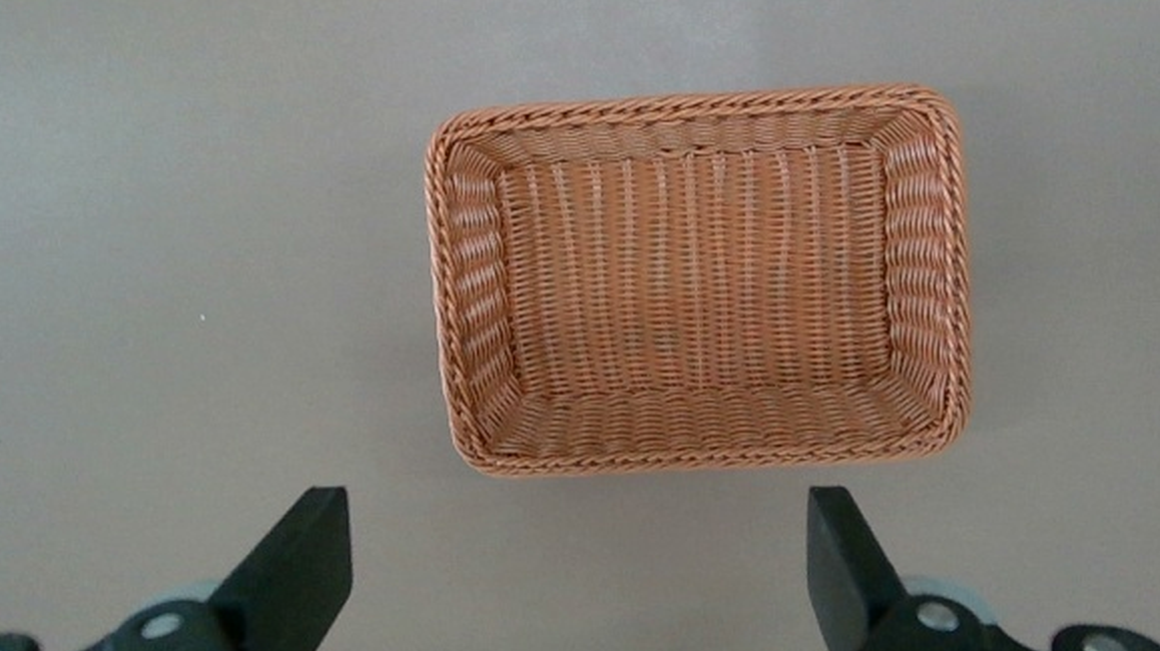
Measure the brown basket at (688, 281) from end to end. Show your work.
Physical size ≈ 33.2 cm
Edge pixels: (438, 295), (964, 268)
Size in the image = sqrt((964 - 438)^2 + (295 - 268)^2) = 527 px
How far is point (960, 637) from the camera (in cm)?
9.9
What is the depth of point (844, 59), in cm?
54.4
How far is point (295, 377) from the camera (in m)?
0.577
